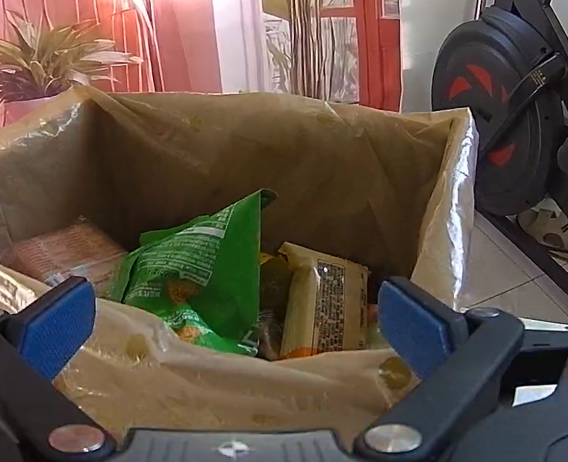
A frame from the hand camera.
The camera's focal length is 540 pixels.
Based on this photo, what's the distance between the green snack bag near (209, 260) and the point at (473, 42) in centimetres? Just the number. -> 108.4
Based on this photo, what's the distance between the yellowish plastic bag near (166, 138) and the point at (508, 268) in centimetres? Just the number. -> 110.5
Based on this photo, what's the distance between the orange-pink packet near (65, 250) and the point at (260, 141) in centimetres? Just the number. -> 15.7
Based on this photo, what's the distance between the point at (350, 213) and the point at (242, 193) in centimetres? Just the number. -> 7.7
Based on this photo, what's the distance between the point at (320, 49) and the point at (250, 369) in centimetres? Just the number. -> 90.5
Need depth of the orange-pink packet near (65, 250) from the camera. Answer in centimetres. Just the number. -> 35.8
